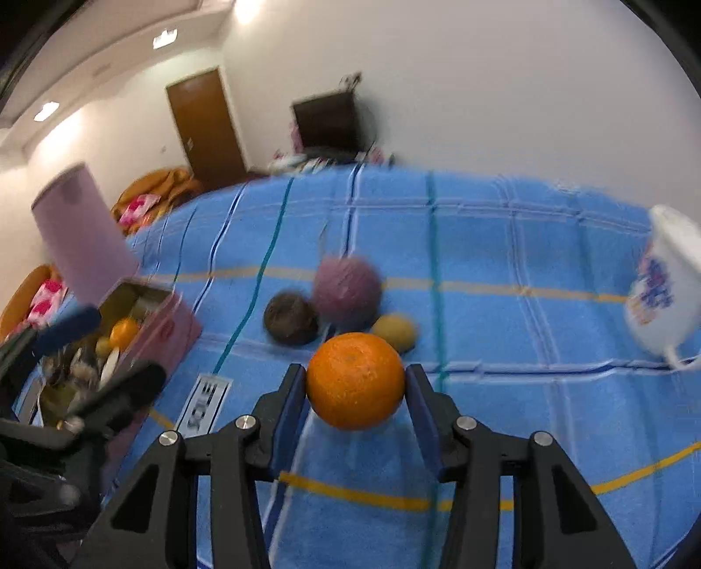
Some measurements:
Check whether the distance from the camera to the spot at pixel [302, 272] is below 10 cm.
no
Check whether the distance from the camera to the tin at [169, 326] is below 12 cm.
no
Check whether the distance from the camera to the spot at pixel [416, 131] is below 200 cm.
yes
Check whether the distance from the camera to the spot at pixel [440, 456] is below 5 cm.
no
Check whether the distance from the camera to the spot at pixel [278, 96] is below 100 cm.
no
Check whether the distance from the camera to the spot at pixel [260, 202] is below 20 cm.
no
